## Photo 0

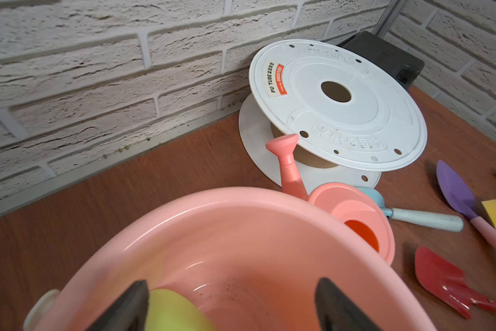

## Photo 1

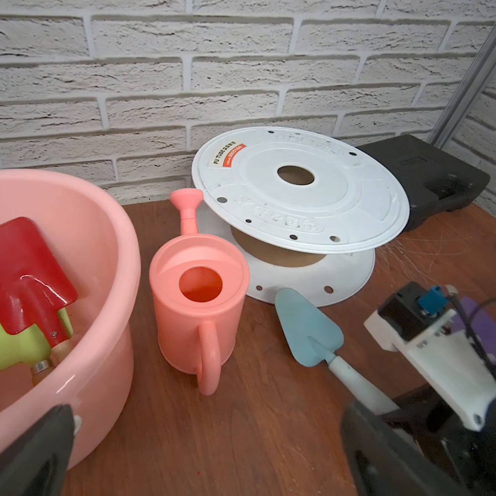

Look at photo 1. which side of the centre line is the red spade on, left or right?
Left
